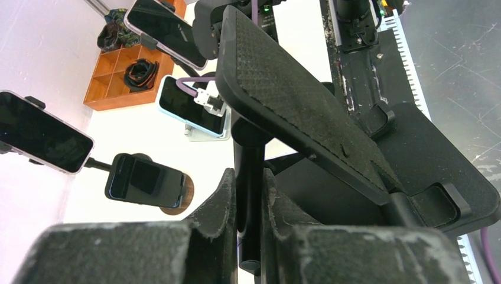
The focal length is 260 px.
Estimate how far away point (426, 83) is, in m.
0.45
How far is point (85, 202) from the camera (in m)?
0.65
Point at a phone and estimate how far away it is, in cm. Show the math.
Position in the image: (39, 135)
Edges: (26, 155), (50, 113)
Size in the image = √((50 - 26)² + (155 - 113)²) = 48 px
Physical size ≈ 7.3 cm
Depth = focal length · physical size / size in the image = 260 · 7.3 / 48 = 39.5 cm
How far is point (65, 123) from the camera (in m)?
0.43
